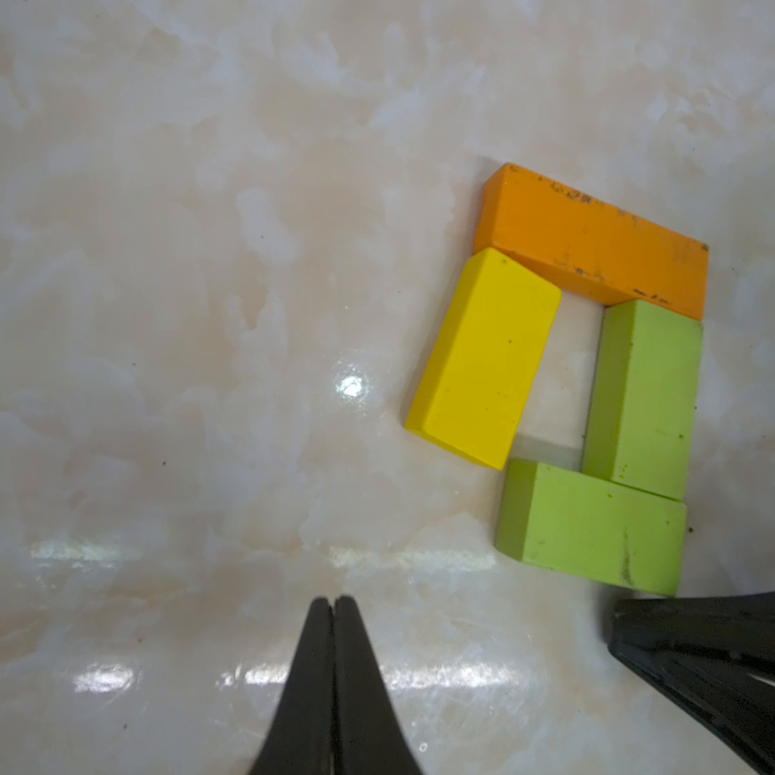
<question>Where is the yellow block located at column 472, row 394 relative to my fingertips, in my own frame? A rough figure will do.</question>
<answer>right: 42 mm / up: 24 mm / forward: 54 mm</answer>
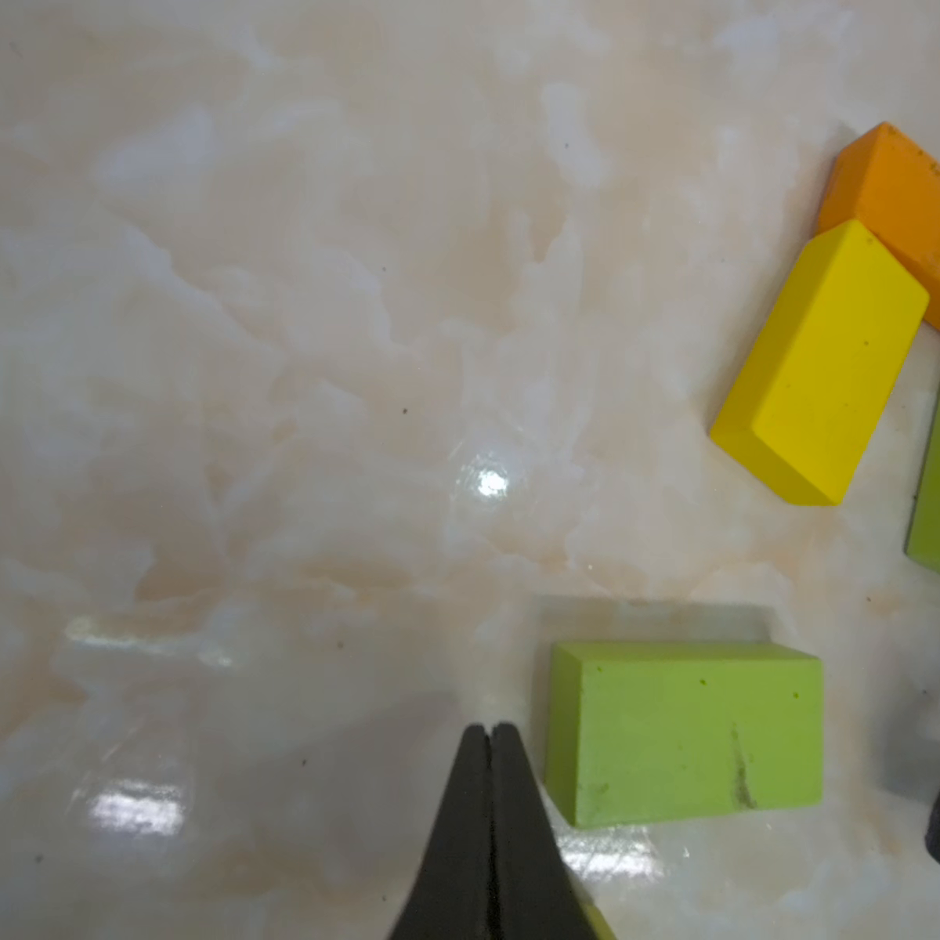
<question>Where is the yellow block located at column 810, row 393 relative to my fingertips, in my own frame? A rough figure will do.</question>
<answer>right: 72 mm / up: 46 mm / forward: 51 mm</answer>
